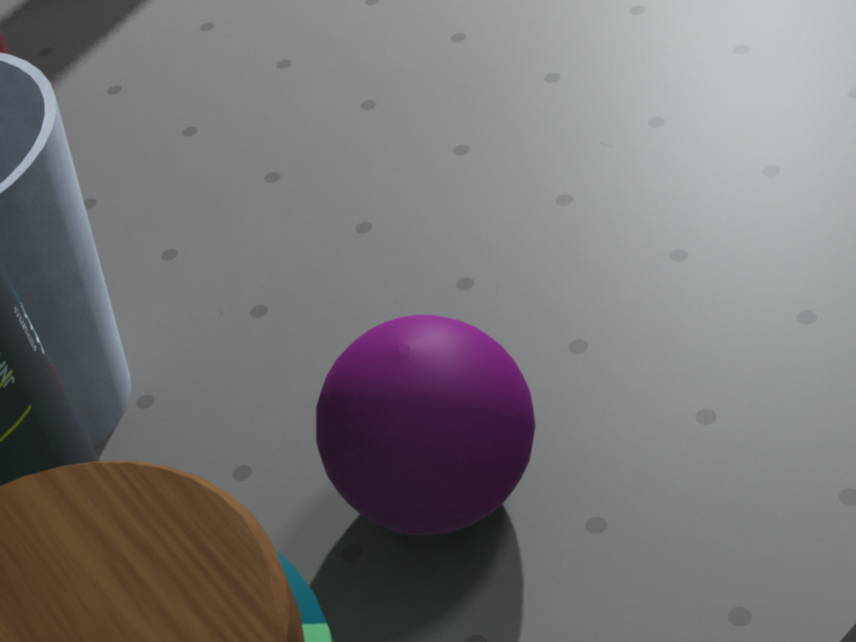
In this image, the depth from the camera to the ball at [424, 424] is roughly 38.7 cm.
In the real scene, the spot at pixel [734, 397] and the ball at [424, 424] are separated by 10.0 cm, point to point.
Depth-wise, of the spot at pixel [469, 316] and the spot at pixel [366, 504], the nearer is the spot at pixel [366, 504].
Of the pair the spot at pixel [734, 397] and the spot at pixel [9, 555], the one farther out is the spot at pixel [734, 397].
